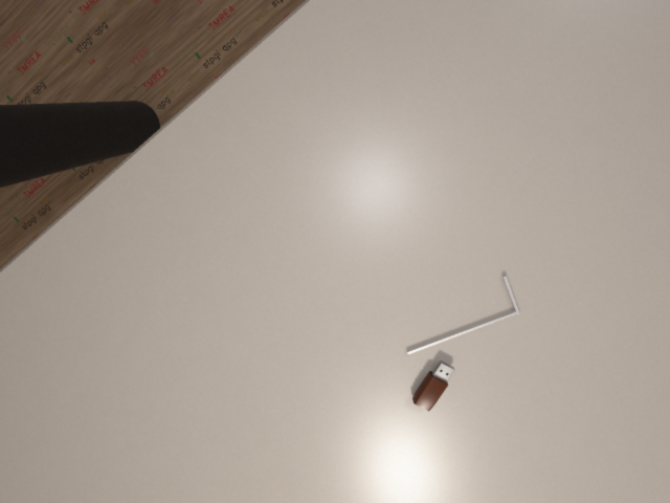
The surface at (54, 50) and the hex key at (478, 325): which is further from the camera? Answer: the surface at (54, 50)
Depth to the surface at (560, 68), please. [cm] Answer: roughly 34.0 cm
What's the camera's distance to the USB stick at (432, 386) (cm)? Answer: roughly 39.5 cm
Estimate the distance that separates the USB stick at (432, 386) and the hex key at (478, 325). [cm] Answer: roughly 5.6 cm
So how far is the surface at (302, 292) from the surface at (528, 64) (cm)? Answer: roughly 21.5 cm
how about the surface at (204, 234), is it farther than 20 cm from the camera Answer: yes
